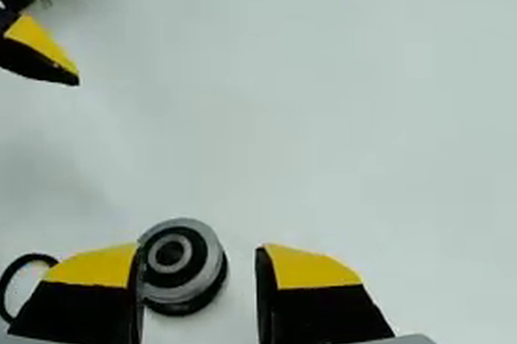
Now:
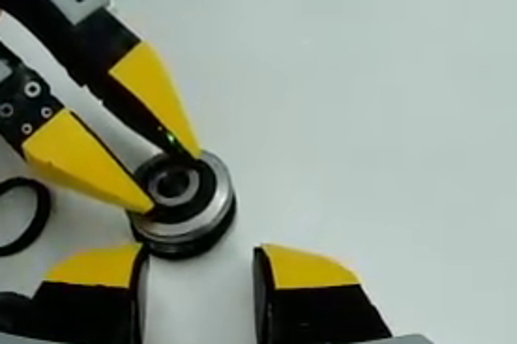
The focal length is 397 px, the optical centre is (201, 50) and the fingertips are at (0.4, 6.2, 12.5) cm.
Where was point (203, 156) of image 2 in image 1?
[194, 225]
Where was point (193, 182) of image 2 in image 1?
[187, 250]
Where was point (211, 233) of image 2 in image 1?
[206, 291]
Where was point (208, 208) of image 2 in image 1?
[202, 271]
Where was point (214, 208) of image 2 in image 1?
[207, 269]
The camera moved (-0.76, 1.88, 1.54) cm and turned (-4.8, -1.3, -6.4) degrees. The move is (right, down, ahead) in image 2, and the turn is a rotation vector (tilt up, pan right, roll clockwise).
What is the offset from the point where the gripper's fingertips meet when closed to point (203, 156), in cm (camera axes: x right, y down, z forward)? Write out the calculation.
Match in image 1: (194, 225)
Lens distortion: too large to triangulate
Estimated depth ≈ 14.8 cm
Right of the camera ≈ 0.1 cm
Down from the camera ≈ 4.1 cm
From the fingertips = (right, down, depth) − fingertips = (0.1, 4.1, 14.8) − (0.4, 6.2, 12.5) = (-0.3, -2.1, 2.3) cm
Is that point where the fingertips would close? no
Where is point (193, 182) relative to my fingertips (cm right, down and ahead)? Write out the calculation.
Match in image 1: (187, 250)
Lens distortion: too large to triangulate
Estimated depth ≈ 13.8 cm
Right of the camera ≈ -0.3 cm
Down from the camera ≈ 4.8 cm
From the fingertips = (right, down, depth) − fingertips = (-0.3, 4.8, 13.8) − (0.4, 6.2, 12.5) = (-0.7, -1.4, 1.3) cm
Is that point where the fingertips would close? maybe
